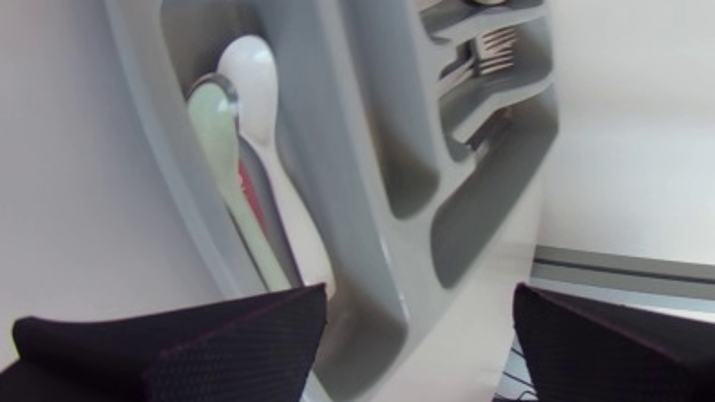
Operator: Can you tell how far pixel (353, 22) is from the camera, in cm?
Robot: About 17.9 cm.
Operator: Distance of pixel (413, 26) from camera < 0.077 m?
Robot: No.
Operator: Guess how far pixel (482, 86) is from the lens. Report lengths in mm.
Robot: About 313 mm.
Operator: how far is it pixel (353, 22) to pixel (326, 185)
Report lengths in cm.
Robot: About 7.7 cm.
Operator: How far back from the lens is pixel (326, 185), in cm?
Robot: About 17.4 cm.
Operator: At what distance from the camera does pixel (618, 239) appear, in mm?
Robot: About 715 mm.
